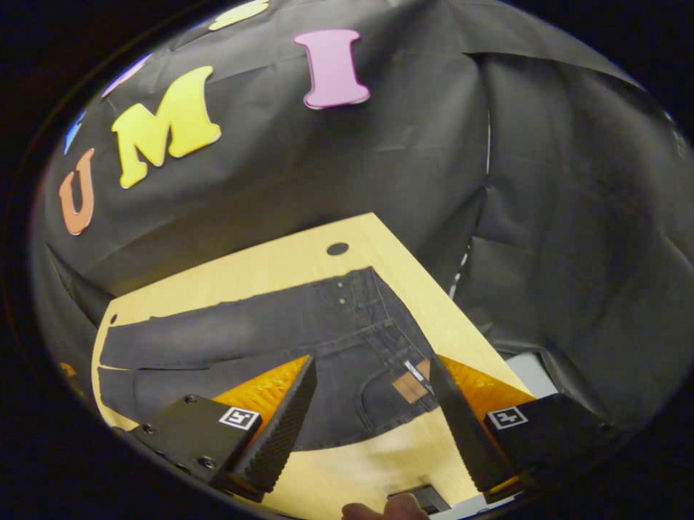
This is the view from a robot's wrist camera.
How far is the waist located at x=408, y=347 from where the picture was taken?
roughly 0.274 metres
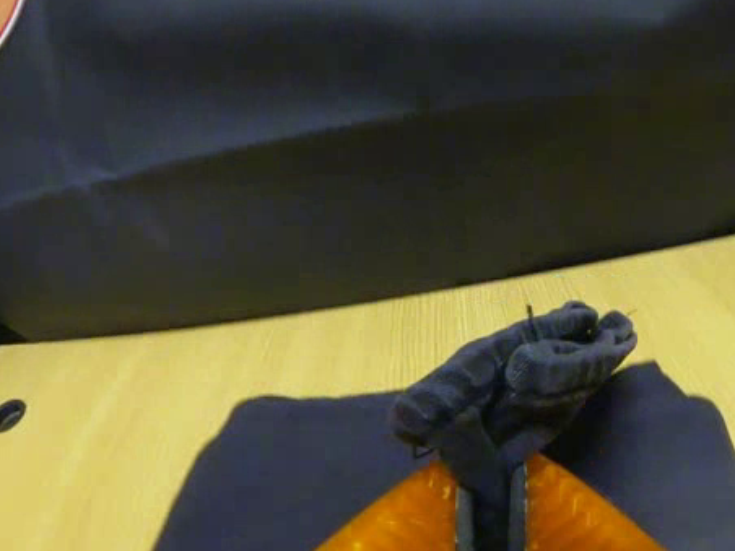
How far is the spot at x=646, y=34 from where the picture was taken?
roughly 0.305 metres
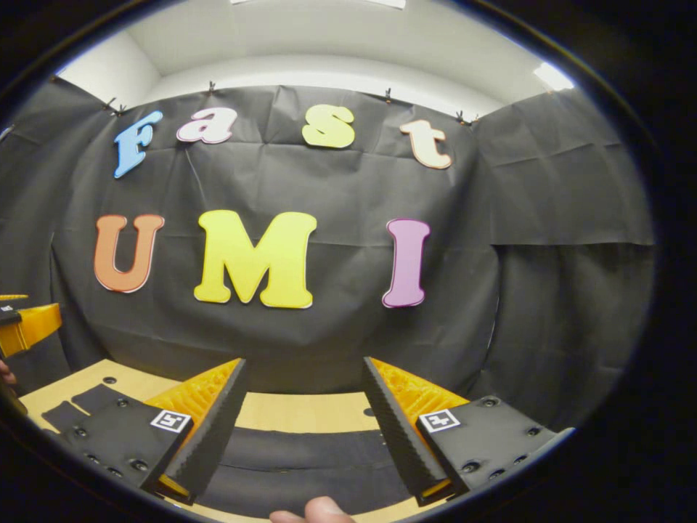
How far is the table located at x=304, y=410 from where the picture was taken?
roughly 0.541 metres
